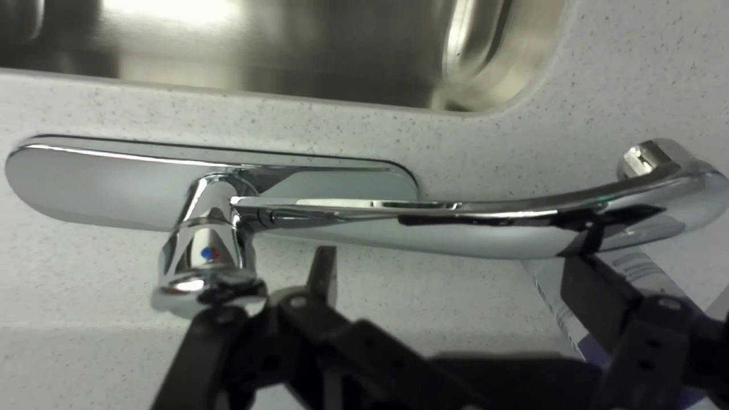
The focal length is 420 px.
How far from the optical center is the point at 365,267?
328 mm

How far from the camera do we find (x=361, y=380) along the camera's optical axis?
85 millimetres

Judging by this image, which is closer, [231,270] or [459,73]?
[231,270]

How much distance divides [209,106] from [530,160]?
210 millimetres

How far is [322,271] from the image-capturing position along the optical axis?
5.26 inches

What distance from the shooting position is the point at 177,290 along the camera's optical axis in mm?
182

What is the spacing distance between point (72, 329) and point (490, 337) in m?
0.348

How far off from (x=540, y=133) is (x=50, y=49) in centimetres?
37.4

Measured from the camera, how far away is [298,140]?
0.262 meters

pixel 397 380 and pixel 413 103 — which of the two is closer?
pixel 397 380

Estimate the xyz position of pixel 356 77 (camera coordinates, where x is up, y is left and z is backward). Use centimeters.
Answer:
(11.7, 0.8, -38.2)

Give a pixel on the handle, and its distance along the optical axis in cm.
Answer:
(207,293), 17.9 cm

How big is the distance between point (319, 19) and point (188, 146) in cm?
18.3

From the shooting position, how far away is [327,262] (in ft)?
0.461

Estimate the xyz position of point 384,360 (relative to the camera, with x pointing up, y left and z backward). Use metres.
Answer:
(-0.032, -0.004, -0.086)

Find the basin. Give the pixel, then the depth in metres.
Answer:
(274, 52), 0.372 metres

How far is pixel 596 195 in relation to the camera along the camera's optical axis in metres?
0.140

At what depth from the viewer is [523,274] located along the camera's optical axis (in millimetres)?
350

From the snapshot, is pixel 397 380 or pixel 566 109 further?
pixel 566 109
